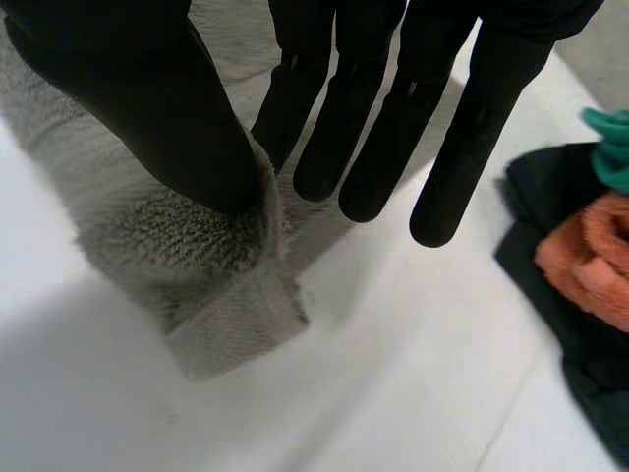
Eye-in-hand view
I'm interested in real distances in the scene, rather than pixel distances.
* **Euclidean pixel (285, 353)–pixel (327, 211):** 8 cm.
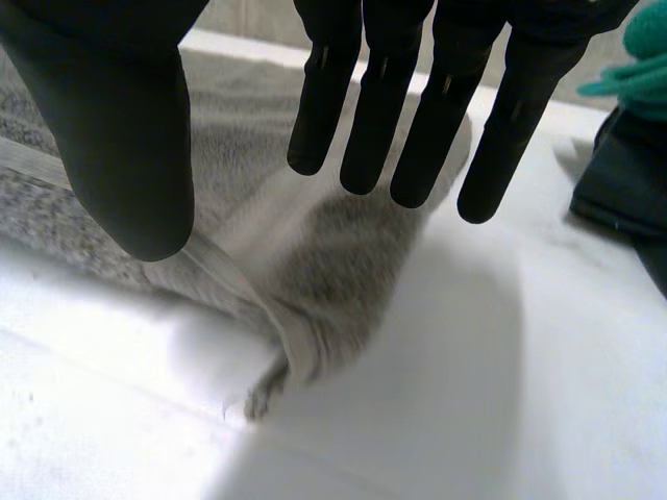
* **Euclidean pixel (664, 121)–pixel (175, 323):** 27 cm.
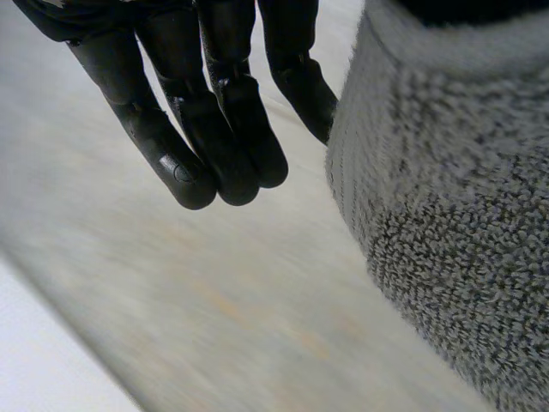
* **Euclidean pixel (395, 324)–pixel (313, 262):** 15 cm.
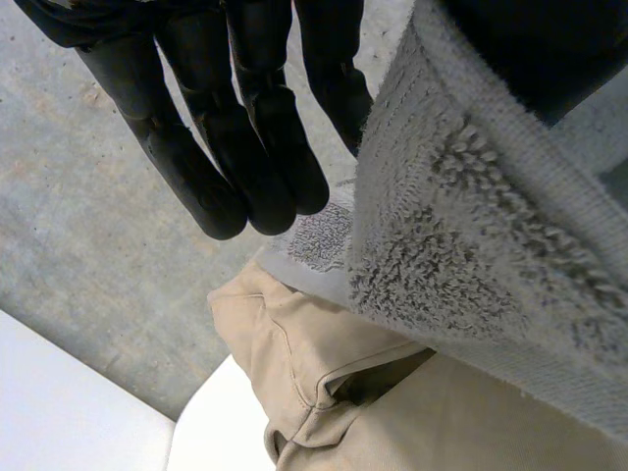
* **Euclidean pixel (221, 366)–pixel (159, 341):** 11 cm.
